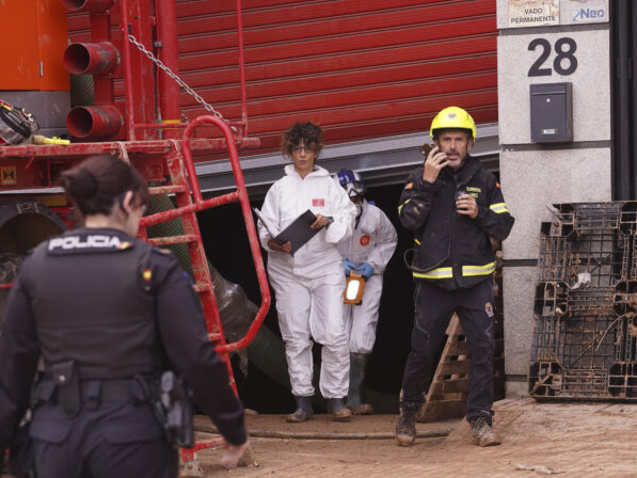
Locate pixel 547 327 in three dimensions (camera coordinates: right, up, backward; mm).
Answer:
(1477, -567, -13285)

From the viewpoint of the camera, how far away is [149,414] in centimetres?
604

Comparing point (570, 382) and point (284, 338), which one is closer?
point (570, 382)

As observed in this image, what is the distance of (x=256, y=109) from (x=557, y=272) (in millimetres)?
4663

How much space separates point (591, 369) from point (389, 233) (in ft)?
14.8

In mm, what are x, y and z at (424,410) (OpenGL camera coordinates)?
(738, -1197, -14426)

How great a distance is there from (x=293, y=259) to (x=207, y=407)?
925 cm

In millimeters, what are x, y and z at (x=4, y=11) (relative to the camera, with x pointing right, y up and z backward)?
(-1635, 1187, -10762)

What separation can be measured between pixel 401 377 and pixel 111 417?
49.8 feet

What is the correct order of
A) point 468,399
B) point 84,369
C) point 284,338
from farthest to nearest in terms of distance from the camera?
point 284,338
point 468,399
point 84,369

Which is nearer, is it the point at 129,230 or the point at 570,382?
the point at 129,230

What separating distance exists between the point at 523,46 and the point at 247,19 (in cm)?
403

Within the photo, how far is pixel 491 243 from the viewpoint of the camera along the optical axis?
40.4ft

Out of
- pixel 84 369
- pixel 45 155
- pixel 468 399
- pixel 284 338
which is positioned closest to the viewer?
pixel 84 369

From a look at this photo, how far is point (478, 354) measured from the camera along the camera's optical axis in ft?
39.6

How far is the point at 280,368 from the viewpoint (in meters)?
18.1

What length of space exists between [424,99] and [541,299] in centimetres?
397

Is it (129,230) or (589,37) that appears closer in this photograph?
(129,230)

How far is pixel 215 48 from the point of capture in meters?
17.4

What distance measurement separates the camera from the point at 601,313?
13.2m

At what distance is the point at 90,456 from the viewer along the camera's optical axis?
235 inches

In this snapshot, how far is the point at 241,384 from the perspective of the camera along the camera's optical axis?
831 inches

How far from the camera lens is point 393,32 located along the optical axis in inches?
668
